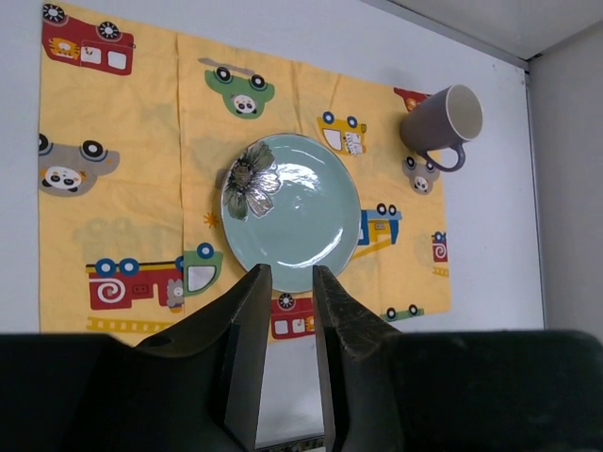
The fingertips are 286 millimeters off the tabletop.
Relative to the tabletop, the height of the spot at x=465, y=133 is 97 millimeters.
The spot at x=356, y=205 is 19 millimeters above the tabletop.
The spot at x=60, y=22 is 0 millimeters above the tabletop.
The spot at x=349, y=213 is 16 millimeters above the tabletop.
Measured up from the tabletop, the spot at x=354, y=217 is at 18 millimeters.
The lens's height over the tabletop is 419 millimeters.
